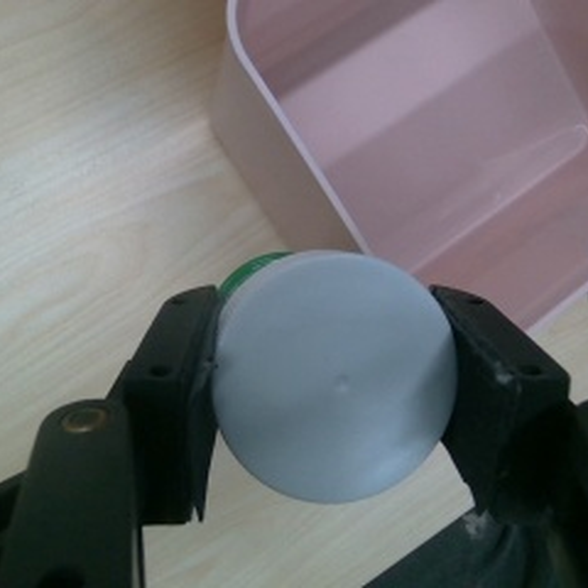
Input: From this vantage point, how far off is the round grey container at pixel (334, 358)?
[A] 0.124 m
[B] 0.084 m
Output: B
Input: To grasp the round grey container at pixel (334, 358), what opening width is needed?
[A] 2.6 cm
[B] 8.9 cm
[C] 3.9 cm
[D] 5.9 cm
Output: C
